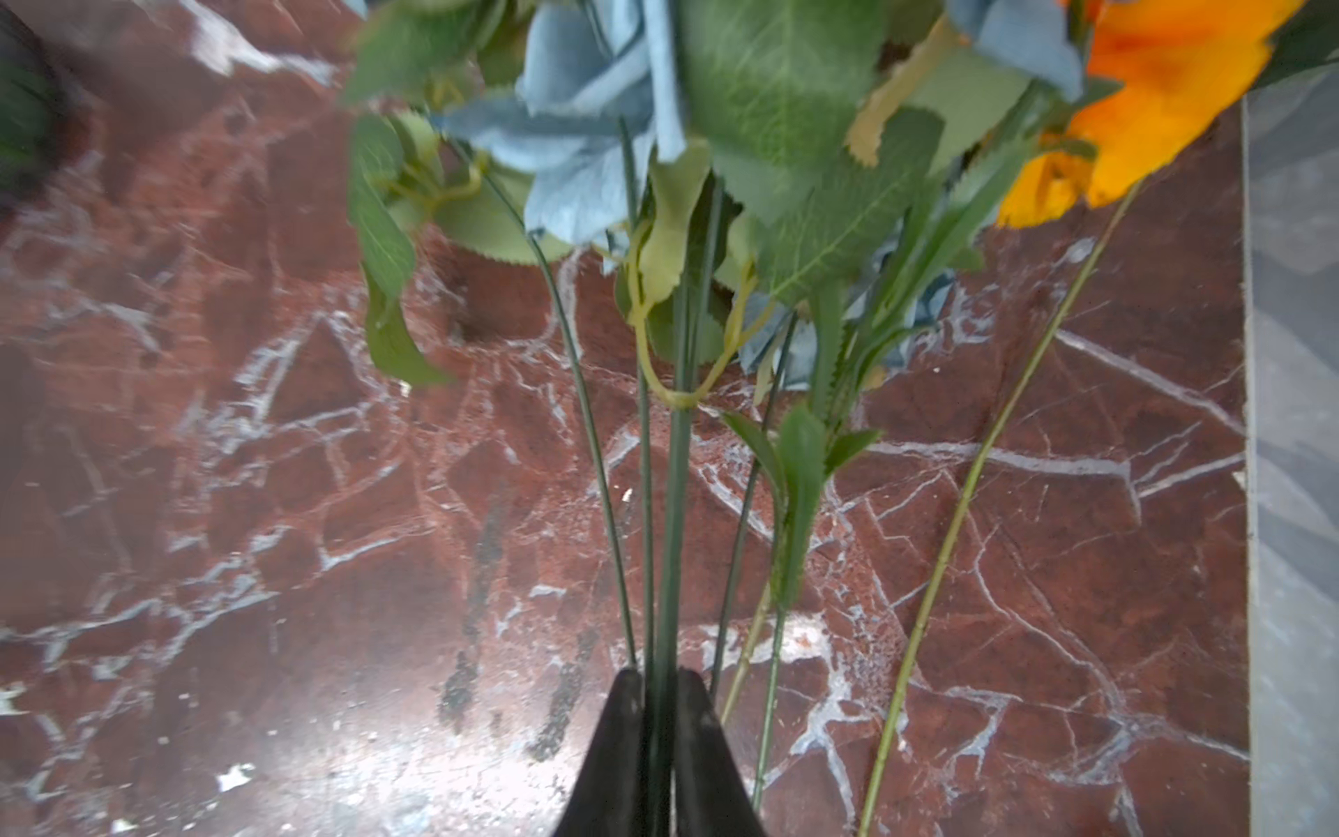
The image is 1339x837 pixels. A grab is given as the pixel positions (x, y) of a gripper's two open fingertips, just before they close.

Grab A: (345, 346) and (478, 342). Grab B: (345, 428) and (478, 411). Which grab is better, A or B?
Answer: A

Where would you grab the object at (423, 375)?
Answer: [[407, 402], [414, 309]]

